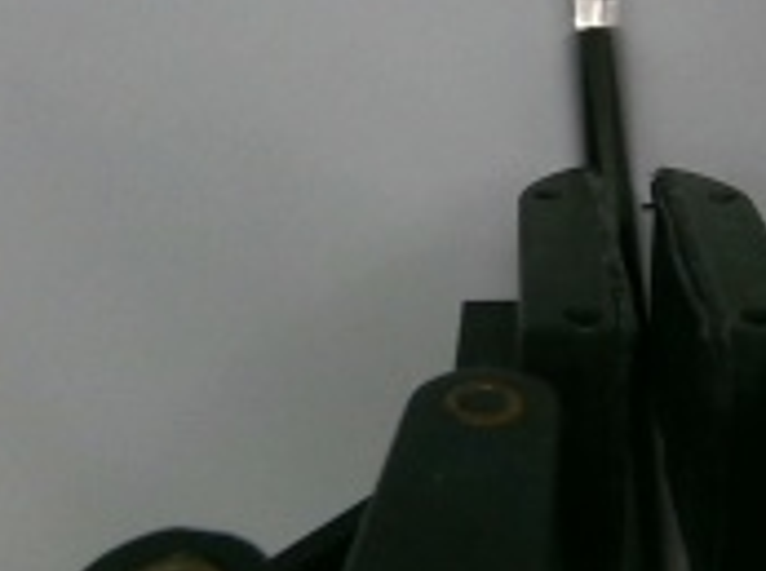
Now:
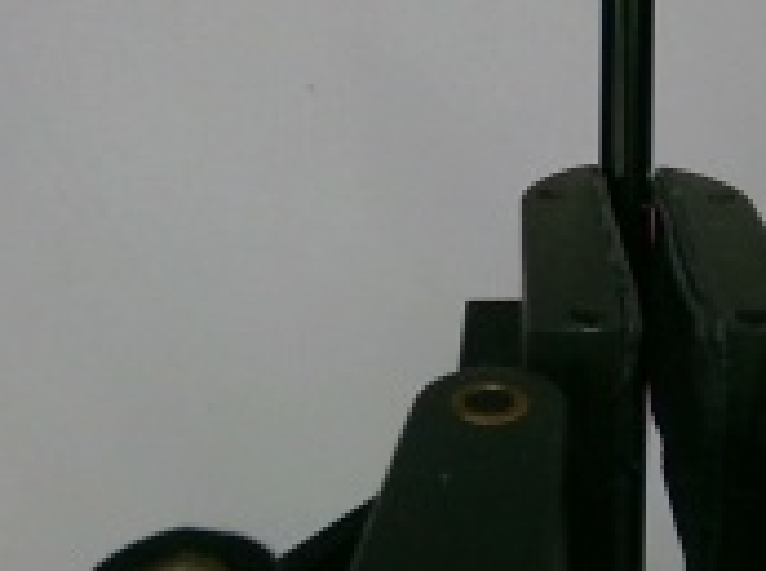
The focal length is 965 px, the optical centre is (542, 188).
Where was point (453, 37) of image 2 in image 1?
out of view
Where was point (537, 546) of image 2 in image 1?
on the gripper
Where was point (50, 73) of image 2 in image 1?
out of view
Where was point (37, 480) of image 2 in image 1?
out of view
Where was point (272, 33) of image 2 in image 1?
out of view
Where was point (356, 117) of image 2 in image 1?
out of view
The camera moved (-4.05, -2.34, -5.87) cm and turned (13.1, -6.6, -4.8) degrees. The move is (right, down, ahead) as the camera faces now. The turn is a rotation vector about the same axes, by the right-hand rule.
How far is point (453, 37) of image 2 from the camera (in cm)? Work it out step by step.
Match in image 1: out of view, so can't triangulate
Estimated depth ≈ 22.3 cm
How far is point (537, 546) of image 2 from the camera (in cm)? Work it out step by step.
Match in image 1: it moves with the camera, so can't triangulate
Estimated depth ≈ 5.7 cm
